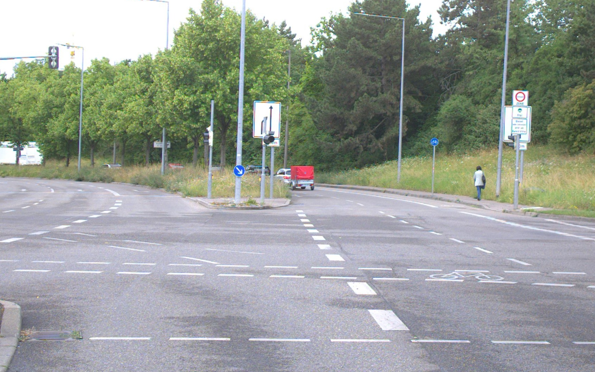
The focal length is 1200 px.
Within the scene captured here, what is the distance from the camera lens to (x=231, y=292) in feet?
46.5

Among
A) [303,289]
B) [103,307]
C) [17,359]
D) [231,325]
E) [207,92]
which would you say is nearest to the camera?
[17,359]

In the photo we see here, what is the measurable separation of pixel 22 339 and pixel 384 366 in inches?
125

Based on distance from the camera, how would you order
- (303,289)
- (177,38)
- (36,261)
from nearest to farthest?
1. (303,289)
2. (36,261)
3. (177,38)

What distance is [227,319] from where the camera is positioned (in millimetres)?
11602

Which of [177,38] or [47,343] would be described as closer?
[47,343]

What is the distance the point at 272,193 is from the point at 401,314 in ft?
113

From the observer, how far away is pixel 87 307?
1239 cm

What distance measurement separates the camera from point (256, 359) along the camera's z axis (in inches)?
367

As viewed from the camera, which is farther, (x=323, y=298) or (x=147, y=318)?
(x=323, y=298)

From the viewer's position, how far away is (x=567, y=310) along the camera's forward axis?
1270 centimetres

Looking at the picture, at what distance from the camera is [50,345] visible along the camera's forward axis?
32.5 ft

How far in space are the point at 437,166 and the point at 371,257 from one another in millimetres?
58451

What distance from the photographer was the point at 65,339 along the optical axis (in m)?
10.3

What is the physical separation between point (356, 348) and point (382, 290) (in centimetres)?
474

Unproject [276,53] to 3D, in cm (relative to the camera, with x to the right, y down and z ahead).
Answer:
(-112, -682, 6250)

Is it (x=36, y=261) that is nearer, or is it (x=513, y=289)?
(x=513, y=289)

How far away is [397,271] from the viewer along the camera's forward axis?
17.4 metres

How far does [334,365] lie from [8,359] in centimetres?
247

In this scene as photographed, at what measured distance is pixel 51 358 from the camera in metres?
9.26

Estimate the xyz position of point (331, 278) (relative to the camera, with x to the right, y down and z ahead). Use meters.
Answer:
(0.46, 1.23, 16.17)

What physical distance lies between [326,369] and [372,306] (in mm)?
4027

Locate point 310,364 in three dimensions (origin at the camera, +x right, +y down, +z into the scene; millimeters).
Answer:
(103, 1361, 9232)
